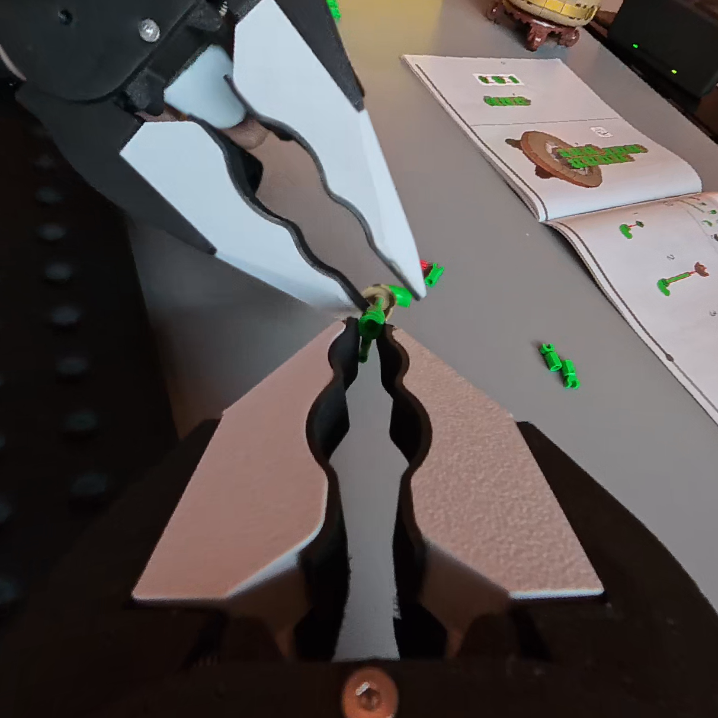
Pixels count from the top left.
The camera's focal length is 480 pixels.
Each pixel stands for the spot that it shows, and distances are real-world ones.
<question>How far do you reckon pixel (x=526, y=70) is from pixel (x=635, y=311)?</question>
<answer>approx 0.280 m</answer>
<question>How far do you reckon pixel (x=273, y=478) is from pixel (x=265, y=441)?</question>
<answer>approx 0.010 m</answer>
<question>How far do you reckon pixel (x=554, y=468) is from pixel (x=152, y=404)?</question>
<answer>approx 0.132 m</answer>
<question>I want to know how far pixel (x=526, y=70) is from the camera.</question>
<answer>Its depth is about 0.426 m.</answer>
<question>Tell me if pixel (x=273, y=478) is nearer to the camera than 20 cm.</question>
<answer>yep</answer>
